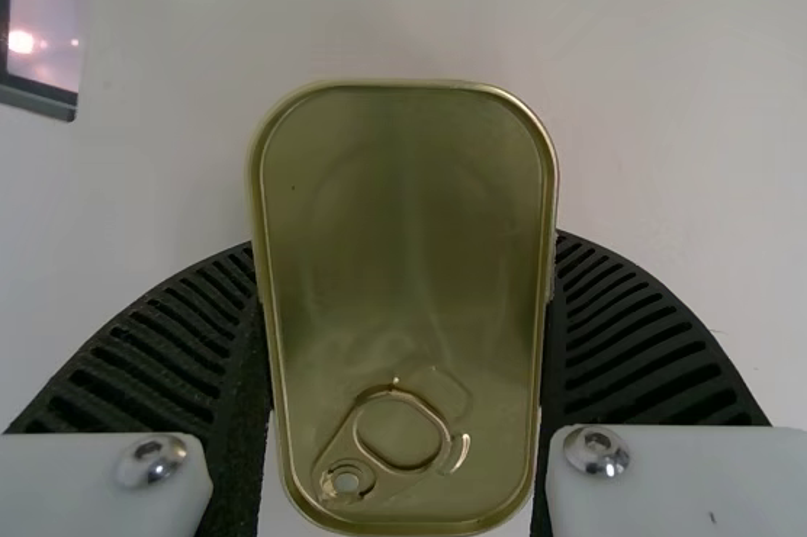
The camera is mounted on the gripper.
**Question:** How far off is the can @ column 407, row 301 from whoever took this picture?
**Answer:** 4.2 in

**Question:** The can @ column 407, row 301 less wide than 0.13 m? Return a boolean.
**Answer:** True

